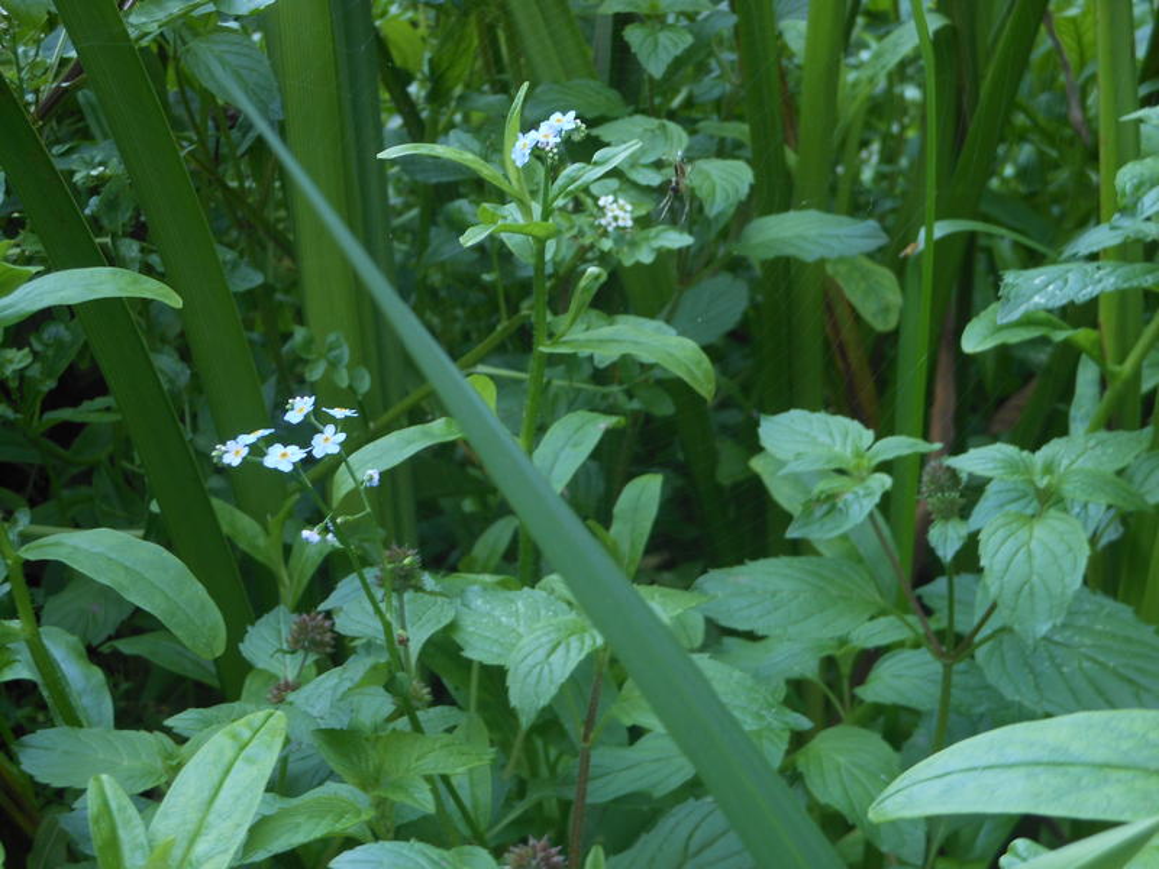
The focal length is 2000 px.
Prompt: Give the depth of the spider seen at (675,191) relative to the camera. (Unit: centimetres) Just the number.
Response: 55.8

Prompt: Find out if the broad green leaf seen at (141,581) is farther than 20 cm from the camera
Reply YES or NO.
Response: YES.

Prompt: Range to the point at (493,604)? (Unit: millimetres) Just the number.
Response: 454

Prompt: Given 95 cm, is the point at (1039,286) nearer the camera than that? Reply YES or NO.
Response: YES.

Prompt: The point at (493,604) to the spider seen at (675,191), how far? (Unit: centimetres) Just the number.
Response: 15.6

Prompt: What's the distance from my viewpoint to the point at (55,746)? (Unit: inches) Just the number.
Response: 17.0

